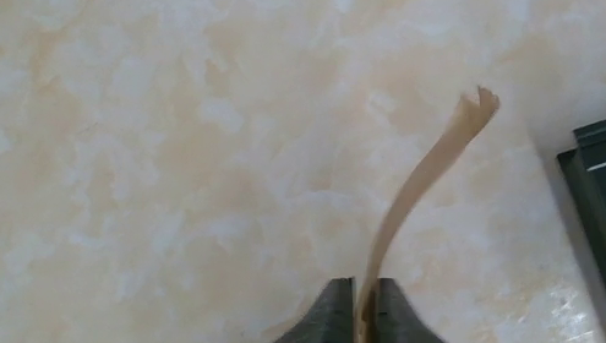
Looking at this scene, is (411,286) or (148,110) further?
(148,110)

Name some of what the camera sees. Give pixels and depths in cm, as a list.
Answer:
- ribbon [415,188]: 23.4 cm

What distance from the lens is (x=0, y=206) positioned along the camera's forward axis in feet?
0.98

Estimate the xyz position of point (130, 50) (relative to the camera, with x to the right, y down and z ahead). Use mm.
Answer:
(-89, -62, 298)

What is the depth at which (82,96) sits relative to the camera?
0.985 feet

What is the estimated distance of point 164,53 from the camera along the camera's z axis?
0.29m

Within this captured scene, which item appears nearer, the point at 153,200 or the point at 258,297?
the point at 258,297

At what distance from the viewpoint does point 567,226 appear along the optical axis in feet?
0.70

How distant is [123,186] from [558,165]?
0.21 metres

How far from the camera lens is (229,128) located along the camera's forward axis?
271 millimetres

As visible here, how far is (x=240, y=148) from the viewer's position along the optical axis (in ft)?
0.87

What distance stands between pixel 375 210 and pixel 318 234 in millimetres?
28

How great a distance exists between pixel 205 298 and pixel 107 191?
7.7 cm

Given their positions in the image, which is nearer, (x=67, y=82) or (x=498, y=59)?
(x=498, y=59)

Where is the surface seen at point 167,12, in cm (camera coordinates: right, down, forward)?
(-7.0, -8.2, 29.7)

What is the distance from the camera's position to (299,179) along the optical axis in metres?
0.25

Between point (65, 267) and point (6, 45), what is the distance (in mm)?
132

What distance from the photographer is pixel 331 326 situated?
11.2cm
